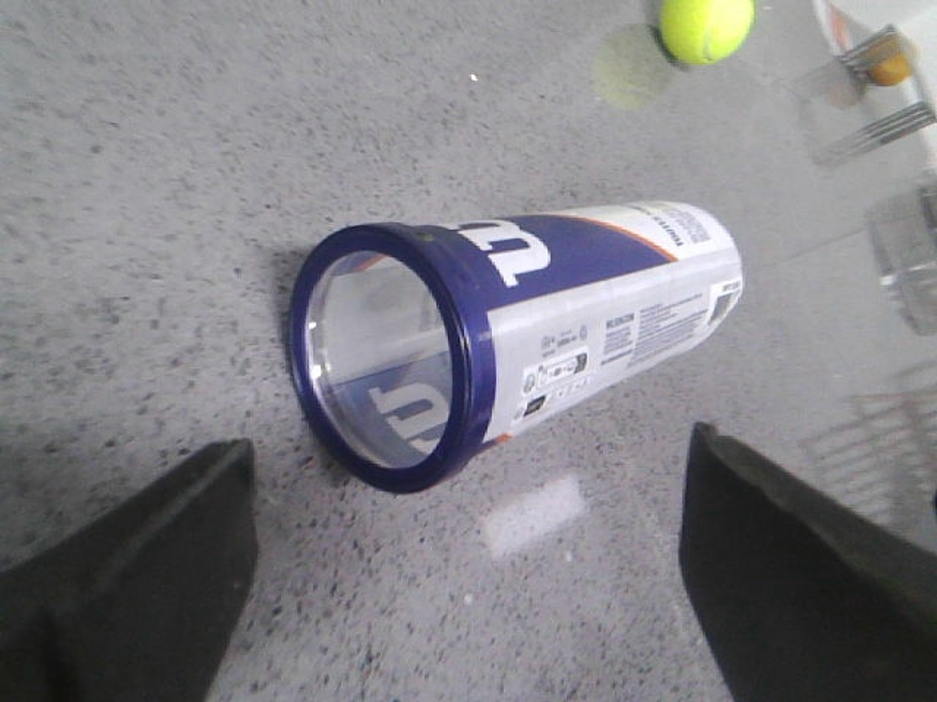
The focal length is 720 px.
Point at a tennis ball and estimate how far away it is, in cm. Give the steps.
Location: (700, 29)
Edge pixels: (662, 32), (747, 32)
Apparent size = 747 - 662 = 85 px
Physical size: about 6.1 cm
Depth = focal length * physical size / apparent size = 720 * 6.1 / 85 = 51.7 cm
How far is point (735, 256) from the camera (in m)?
0.333
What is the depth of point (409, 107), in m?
0.318
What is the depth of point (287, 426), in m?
0.224
